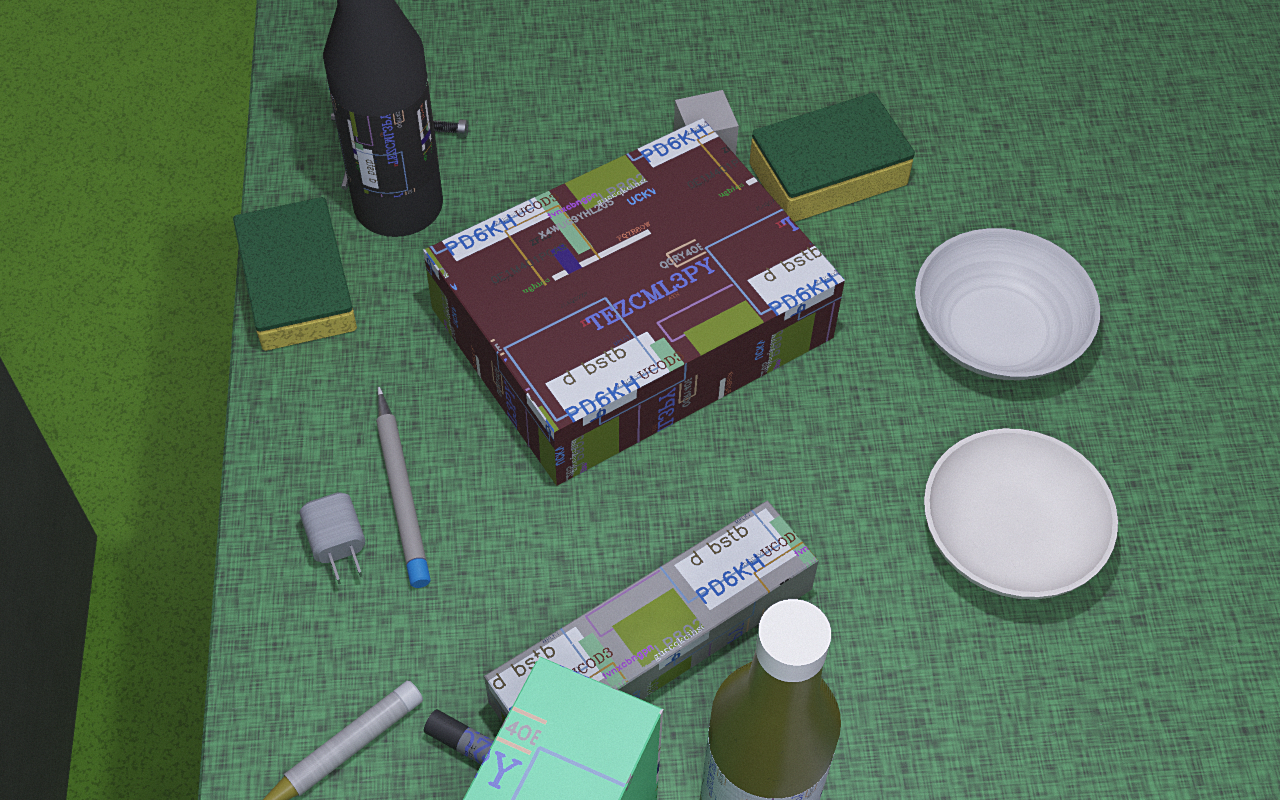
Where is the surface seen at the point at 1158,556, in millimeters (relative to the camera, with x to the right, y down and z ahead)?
(303, 92, 970)

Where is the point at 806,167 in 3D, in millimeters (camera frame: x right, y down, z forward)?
(109, -152, 1086)

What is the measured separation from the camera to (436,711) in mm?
897

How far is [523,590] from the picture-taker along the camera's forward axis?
952 mm

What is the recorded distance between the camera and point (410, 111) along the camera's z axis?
100.4 centimetres

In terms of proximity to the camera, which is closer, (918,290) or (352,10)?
(352,10)

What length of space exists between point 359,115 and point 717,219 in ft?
0.742

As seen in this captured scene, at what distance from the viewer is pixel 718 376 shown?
100.1 centimetres

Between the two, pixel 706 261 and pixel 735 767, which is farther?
pixel 706 261

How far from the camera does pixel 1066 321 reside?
1.048 meters

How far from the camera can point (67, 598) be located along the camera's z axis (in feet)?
5.796

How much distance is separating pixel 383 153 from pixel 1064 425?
0.451m

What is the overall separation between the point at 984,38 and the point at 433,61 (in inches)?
15.63

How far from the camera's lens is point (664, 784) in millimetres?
890

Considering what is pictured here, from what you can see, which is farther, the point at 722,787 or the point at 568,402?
the point at 568,402

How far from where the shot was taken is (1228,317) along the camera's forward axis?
3.497ft

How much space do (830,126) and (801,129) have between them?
2.0 centimetres
